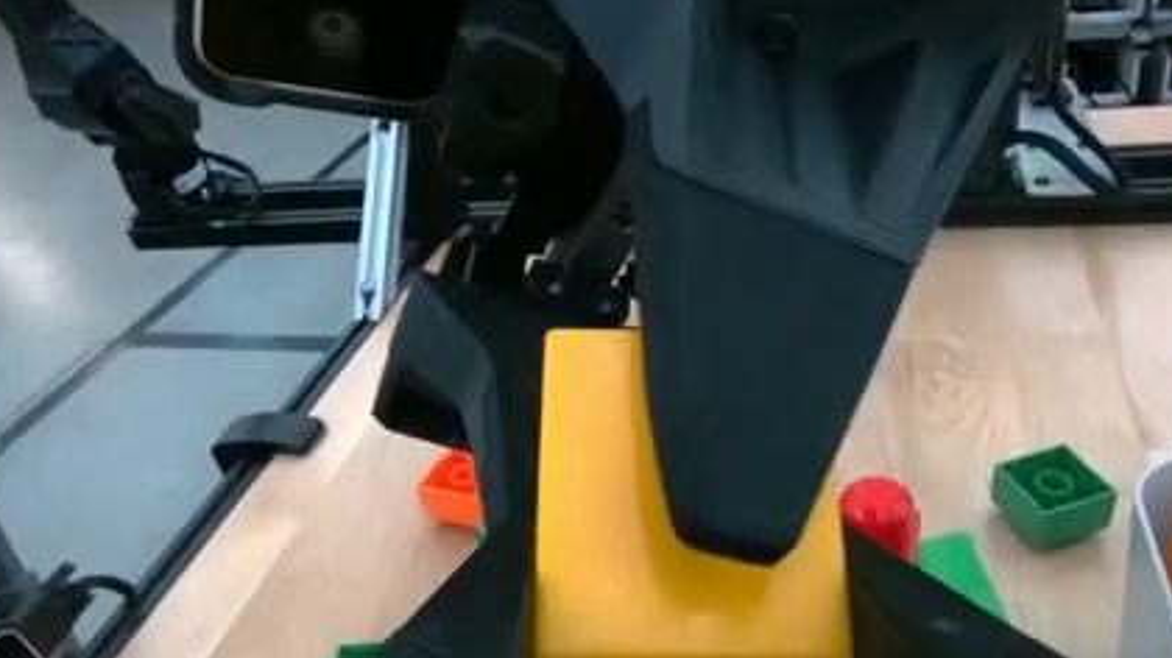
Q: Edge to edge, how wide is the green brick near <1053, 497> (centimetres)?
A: Just about 3.7 cm.
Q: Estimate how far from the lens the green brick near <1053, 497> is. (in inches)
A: About 13.5 in from the camera.
